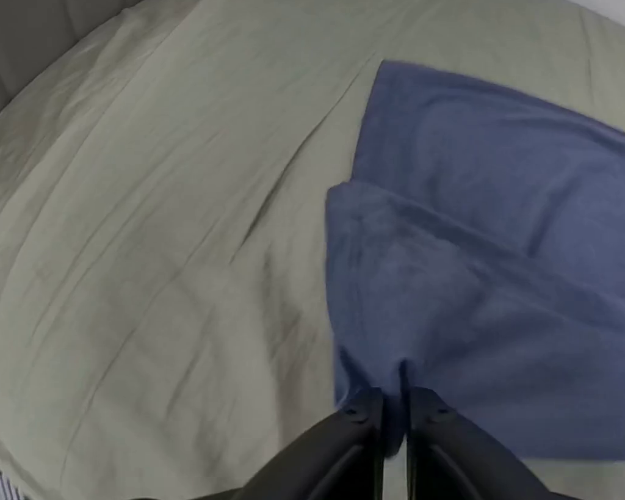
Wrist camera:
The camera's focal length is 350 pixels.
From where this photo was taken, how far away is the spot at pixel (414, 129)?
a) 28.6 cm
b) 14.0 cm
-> a
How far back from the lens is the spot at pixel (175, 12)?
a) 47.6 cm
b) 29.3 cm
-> a
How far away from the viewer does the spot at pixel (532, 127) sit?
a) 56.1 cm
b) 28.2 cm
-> b
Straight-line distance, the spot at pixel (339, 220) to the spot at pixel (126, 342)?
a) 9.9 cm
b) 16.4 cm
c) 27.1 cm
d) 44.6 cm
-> b
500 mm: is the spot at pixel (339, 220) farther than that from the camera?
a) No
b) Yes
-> a
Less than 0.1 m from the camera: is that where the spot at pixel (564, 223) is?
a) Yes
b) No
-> b
